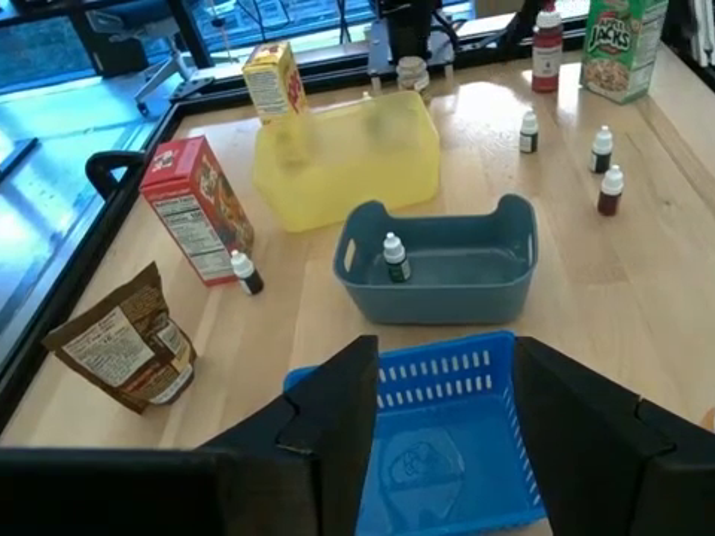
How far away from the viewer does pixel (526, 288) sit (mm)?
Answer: about 339 millimeters
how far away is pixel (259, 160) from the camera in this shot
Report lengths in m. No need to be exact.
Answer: about 0.50 meters
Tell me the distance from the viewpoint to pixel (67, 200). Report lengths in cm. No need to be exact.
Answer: about 257 centimeters
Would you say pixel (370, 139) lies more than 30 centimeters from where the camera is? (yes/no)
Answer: yes
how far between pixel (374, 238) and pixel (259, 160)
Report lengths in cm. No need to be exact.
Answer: about 16 centimeters
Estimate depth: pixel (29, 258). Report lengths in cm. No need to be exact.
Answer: about 227 centimeters
